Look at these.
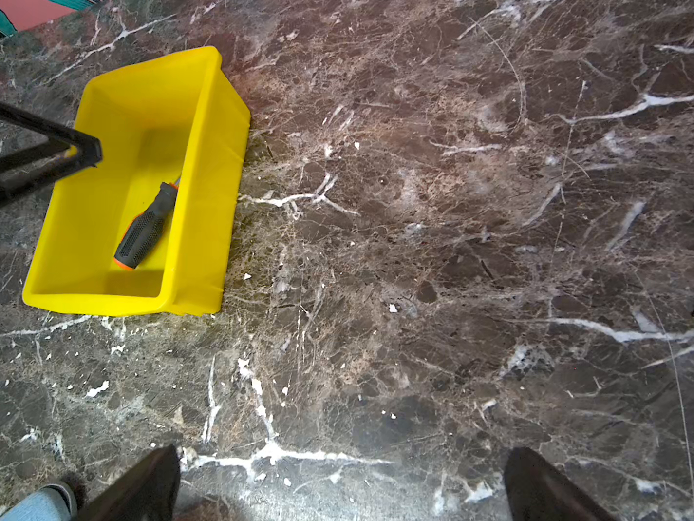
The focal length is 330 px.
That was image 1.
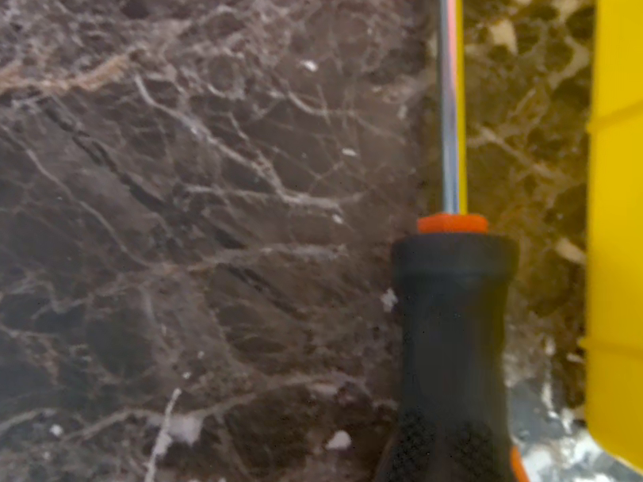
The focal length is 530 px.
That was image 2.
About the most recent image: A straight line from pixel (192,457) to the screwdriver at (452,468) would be 5 cm long.
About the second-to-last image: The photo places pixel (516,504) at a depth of 8 cm.
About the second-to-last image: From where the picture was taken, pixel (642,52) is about 27 cm away.
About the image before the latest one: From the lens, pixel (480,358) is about 24 cm away.
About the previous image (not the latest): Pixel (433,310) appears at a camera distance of 26 cm.
